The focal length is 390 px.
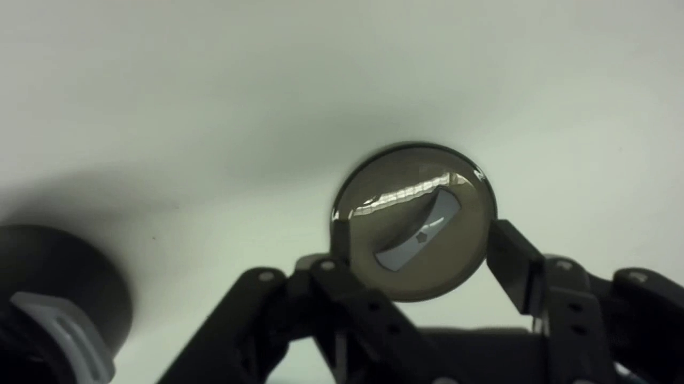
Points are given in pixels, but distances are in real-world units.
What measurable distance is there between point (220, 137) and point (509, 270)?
177mm

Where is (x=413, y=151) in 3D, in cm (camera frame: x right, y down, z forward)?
(4.5, -2.7, 25.1)

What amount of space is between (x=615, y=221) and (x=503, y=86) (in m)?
0.134

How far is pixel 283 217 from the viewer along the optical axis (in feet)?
0.849

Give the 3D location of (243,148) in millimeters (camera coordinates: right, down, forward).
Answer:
(-62, -28, 243)

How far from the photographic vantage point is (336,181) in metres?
0.254

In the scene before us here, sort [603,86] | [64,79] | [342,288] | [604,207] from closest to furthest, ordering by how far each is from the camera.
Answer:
[342,288]
[64,79]
[603,86]
[604,207]

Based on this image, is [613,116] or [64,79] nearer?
[64,79]

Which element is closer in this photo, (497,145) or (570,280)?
(570,280)

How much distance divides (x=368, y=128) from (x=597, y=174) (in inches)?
6.42

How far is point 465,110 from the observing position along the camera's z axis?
0.815 ft

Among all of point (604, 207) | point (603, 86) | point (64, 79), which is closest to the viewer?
point (64, 79)

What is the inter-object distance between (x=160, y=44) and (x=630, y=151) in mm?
306

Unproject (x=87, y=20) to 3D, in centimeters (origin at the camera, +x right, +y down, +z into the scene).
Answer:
(-14.0, -9.5, 21.4)

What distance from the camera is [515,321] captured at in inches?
11.85

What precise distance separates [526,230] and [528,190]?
30 millimetres

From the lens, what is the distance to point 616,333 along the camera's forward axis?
0.377ft

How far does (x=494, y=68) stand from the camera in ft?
0.793

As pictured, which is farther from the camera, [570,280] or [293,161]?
[293,161]

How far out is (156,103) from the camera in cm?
23.0

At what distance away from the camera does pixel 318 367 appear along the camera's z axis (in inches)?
11.69

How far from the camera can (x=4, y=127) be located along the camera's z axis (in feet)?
0.745

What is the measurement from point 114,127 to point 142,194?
0.043m
